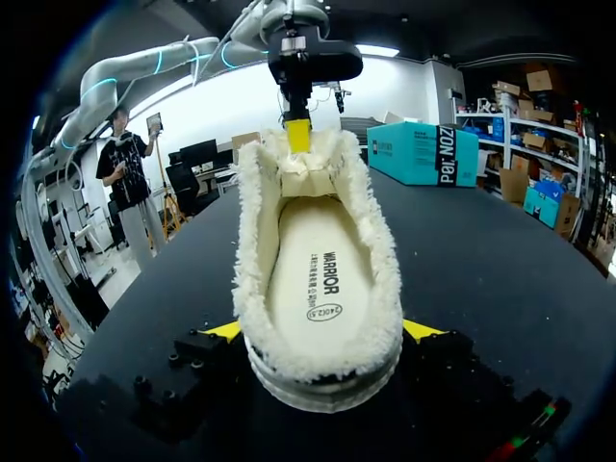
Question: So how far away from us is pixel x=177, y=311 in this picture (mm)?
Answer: Somewhere near 128 mm.

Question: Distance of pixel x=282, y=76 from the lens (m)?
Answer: The depth is 0.168 m.

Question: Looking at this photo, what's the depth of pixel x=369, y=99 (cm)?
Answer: Approximately 257.1 cm.

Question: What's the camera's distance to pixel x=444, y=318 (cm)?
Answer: Maybe 10.6 cm.

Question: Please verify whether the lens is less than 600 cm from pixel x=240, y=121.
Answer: yes

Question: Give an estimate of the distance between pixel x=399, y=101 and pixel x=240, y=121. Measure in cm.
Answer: approx 266.6 cm

